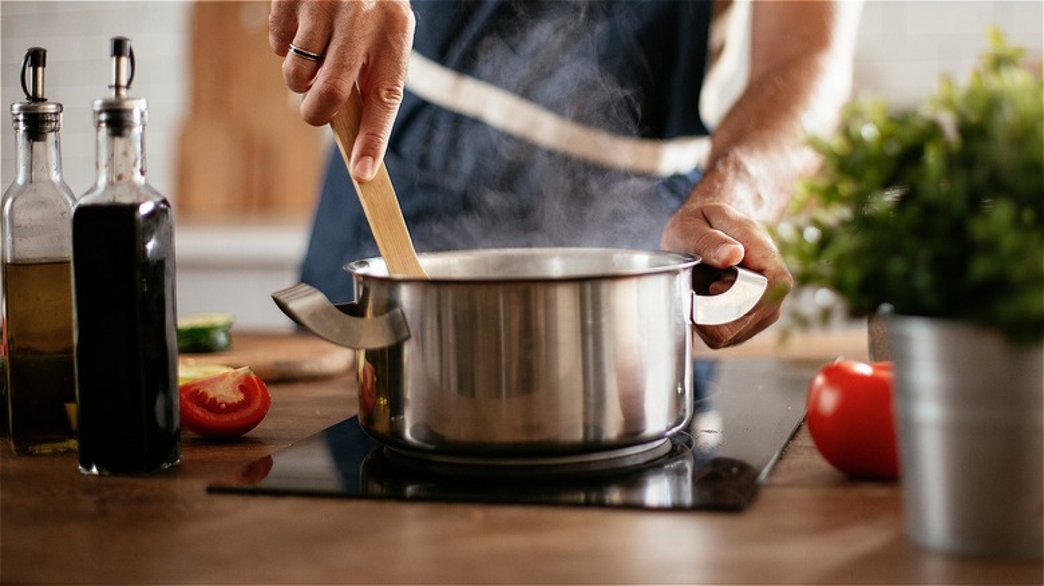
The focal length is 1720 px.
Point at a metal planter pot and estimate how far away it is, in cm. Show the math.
Position in the image: (971, 439)
Endpoints: (946, 321), (992, 554)
Size in pixels = sqrt((992 - 946)**2 + (554 - 321)**2) = 237 px
True size ~ 12.1 cm
Depth = focal length * true size / size in pixels = 1720 * 12.1 / 237 = 87.8 cm
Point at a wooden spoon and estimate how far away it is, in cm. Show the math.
Position in the image: (378, 198)
Endpoints: (352, 87), (411, 277)
Size in pixels = sqrt((411 - 352)**2 + (277 - 87)**2) = 199 px
True size ~ 13.4 cm
Depth = focal length * true size / size in pixels = 1720 * 13.4 / 199 = 115.8 cm
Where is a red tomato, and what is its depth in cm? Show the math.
Position in the image: (854, 419)
Endpoints: (839, 361), (870, 478)
Size in pixels = sqrt((870 - 839)**2 + (478 - 361)**2) = 121 px
True size ~ 7.2 cm
Depth = focal length * true size / size in pixels = 1720 * 7.2 / 121 = 102.3 cm
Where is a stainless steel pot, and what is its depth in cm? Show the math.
Position in the image: (522, 345)
Endpoints: (297, 321), (759, 297)
Size in pixels = sqrt((759 - 297)**2 + (321 - 297)**2) = 463 px
True size ~ 27.6 cm
Depth = focal length * true size / size in pixels = 1720 * 27.6 / 463 = 102.5 cm
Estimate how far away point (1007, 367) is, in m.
0.860
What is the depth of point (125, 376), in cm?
103.7
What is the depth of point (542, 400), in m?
1.017
